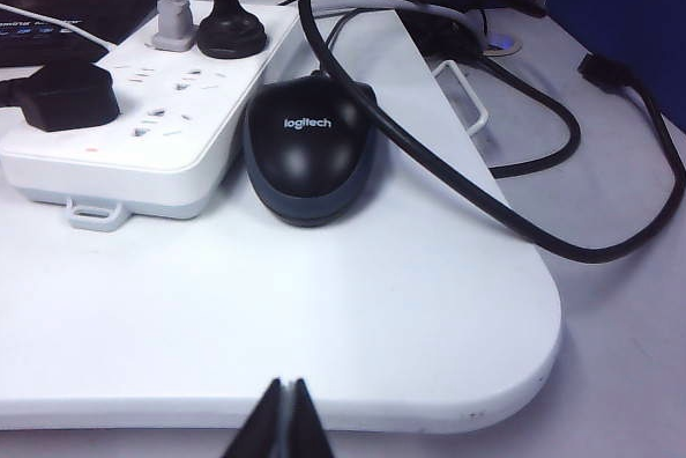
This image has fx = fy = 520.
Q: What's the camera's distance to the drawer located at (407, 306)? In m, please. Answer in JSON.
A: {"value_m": null}
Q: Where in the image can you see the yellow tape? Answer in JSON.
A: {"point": null}
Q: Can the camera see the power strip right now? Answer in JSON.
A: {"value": true}
